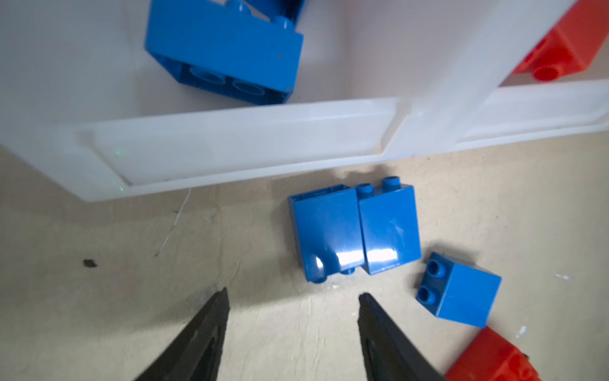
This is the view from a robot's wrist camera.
Which border of the image, left or right, is nearer to the square blue lego seen at (x=457, y=290)?
right
Suppose the planner flips the frame vertically. Which side, right or left, holds the square blue lego seen at (x=457, y=290)?
right
